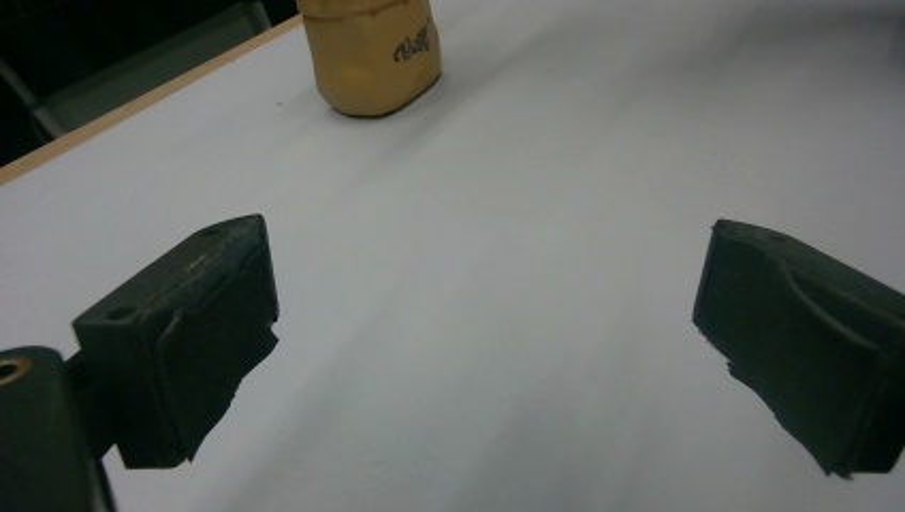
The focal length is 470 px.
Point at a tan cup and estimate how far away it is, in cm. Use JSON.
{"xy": [372, 37], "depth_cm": 25.6}
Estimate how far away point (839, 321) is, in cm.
6.3
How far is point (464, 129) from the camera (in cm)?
26.4
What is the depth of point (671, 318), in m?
0.156
